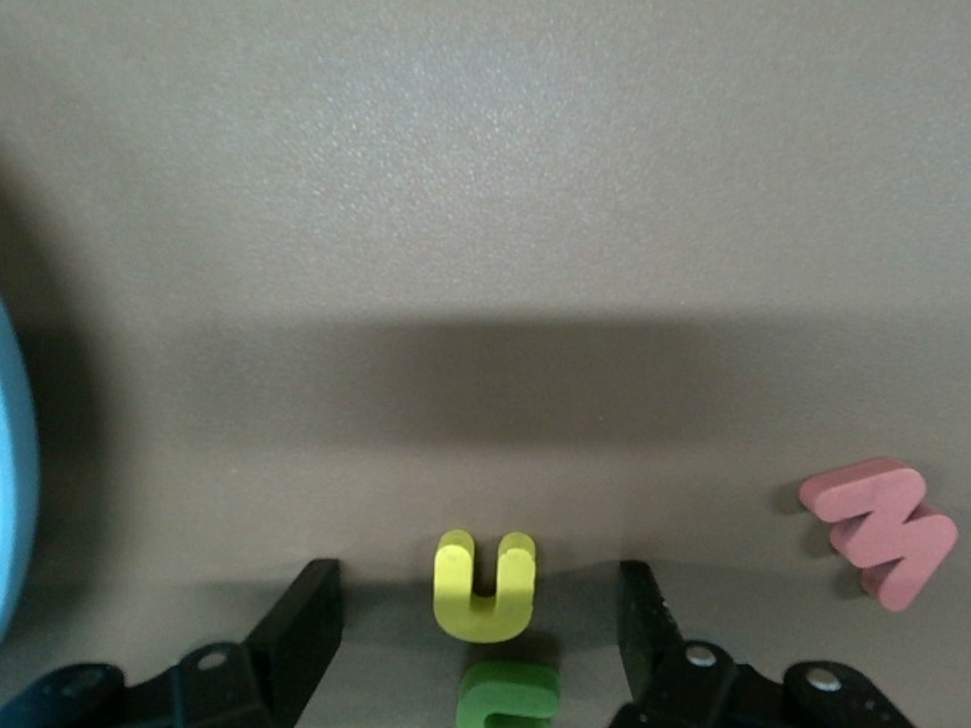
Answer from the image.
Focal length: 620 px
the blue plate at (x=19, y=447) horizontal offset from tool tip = 3.2 in to the left
